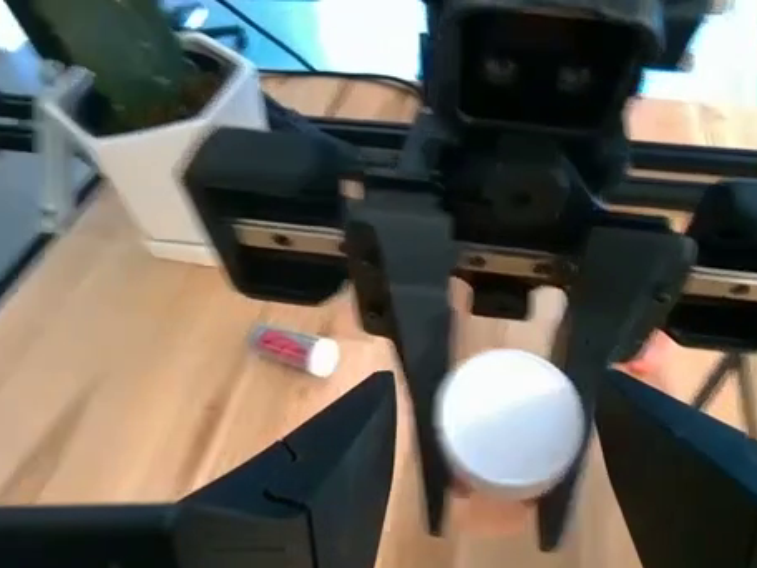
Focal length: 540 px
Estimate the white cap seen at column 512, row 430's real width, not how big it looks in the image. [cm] Best guess: 2.6 centimetres.
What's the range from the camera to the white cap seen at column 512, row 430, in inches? The camera is 3.7 inches from the white cap seen at column 512, row 430.
